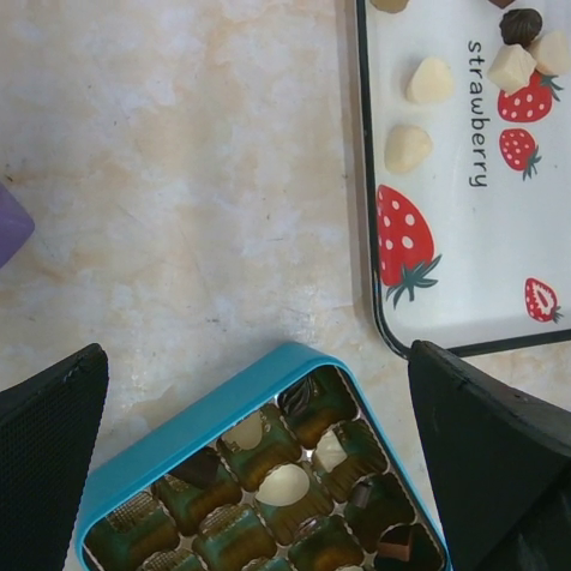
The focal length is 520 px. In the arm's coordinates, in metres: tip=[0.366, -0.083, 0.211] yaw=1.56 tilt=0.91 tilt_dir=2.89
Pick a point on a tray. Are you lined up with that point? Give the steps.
Tray: pixel (520, 272)
Where the gripper would land if it went straight down: (171, 318)
Error right in the picture ≈ 0.273 m
Error up in the picture ≈ 0.033 m
Picture right, in the arm's axes = (cos(yaw), sin(yaw)) = (cos(1.56), sin(1.56)) = (0.011, 1.000)
Picture up, in the arm's axes = (-sin(yaw), cos(yaw)) = (-1.000, 0.011)
Move = error right × picture right + error up × picture up = 0.273 × (0.011, 1.000) + 0.033 × (-1.000, 0.011) = (-0.030, 0.273) m
Goal = tip + move = (0.366, -0.083) + (-0.030, 0.273) = (0.336, 0.190) m
Distance to move = √((-0.030)² + 0.273²) = 0.275 m
Lined up (within 0.02 m)? 0.275 ≥ 0.02, so no
